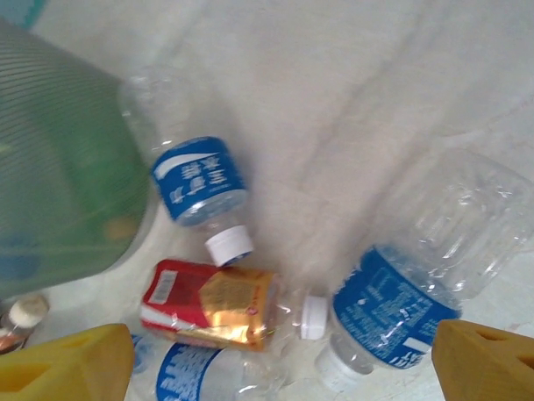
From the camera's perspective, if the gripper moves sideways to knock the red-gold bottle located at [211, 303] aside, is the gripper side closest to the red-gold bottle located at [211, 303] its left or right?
left
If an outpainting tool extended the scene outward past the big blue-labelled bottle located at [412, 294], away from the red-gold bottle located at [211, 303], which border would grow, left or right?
right
